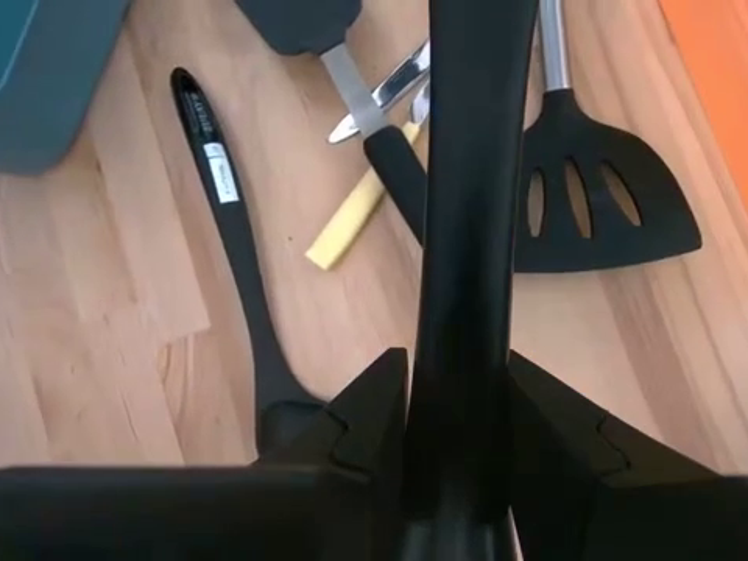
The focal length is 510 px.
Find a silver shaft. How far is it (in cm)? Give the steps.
Pixel: (354, 91)
Edge pixels: (331, 48), (377, 132)
Size in pixels = sqrt((377 - 331)^2 + (132 - 48)^2) = 96 px
True size ≈ 5.6 cm
Distance = focal length * true size / size in pixels = 510 * 5.6 / 96 = 29.8 cm
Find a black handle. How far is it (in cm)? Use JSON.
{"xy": [391, 156], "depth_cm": 30.8}
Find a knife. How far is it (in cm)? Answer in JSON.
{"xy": [409, 72], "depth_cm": 33.3}
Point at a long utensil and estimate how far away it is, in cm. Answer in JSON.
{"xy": [638, 218], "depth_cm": 29.5}
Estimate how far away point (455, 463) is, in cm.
8.7
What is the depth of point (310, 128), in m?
0.343
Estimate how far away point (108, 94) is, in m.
0.361
